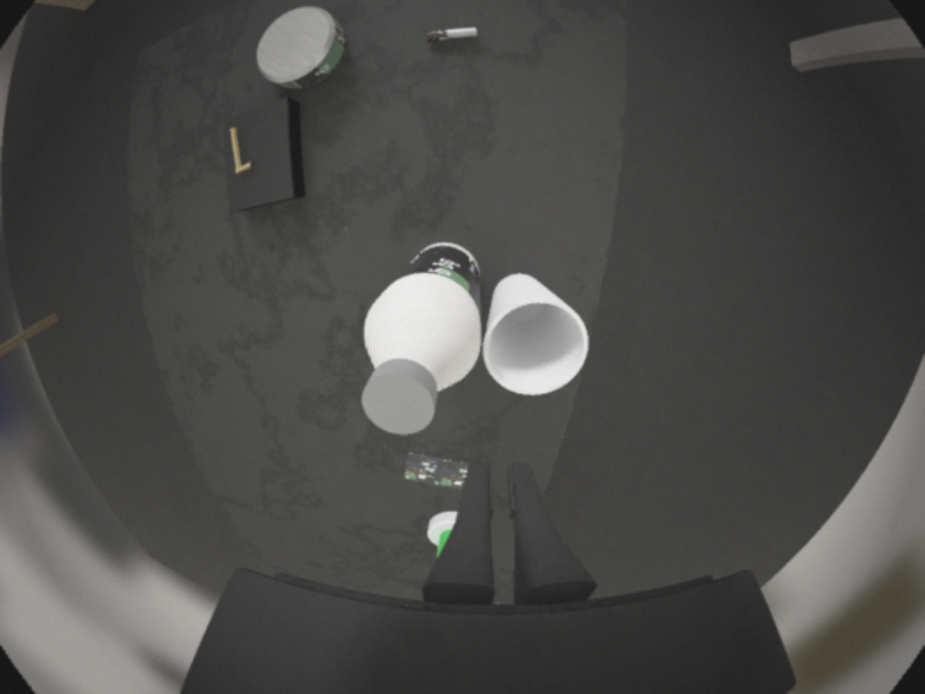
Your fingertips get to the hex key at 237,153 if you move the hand 24 cm left, 14 cm up and 22 cm forward.
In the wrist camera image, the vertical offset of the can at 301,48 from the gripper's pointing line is 23 cm up.
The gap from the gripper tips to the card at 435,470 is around 36 cm.
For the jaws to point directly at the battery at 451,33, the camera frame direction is up.
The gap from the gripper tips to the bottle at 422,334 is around 8 cm.
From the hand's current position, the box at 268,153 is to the left.
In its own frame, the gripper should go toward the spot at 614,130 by 12 cm right and 15 cm up.
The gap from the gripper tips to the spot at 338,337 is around 30 cm.
